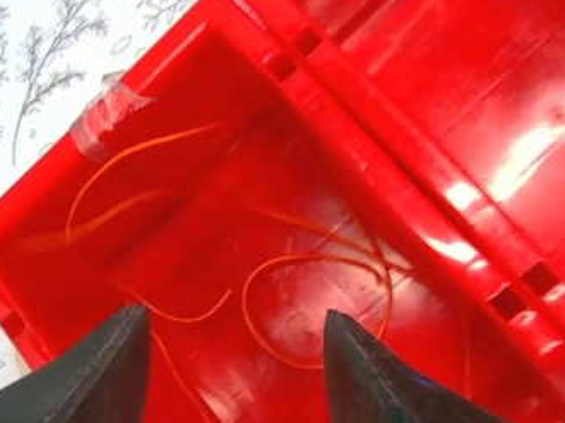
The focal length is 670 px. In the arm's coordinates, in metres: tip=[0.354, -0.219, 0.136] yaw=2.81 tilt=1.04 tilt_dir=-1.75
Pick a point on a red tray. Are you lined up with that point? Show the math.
Red tray: at (553, 14)
Going straight down, the gripper lands at: (313, 331)
Offset right in the image ≈ 0.091 m
Offset up in the image ≈ 0.115 m
Image right, in the arm's axes = (cos(yaw), sin(yaw)) = (cos(2.81), sin(2.81)) = (-0.946, 0.326)
Image up, in the arm's axes = (-sin(yaw), cos(yaw)) = (-0.326, -0.946)
Move = offset right * image right + offset up * image up = 0.091 * (-0.946, 0.326) + 0.115 * (-0.326, -0.946) = (-0.124, -0.079) m
Goal = tip + move = (0.354, -0.219) + (-0.124, -0.079) = (0.230, -0.298) m
Distance to move = sqrt((-0.124)^2 + (-0.079)^2) = 0.147 m
Lined up (within 0.02 m)? 0.147 >= 0.02, so no
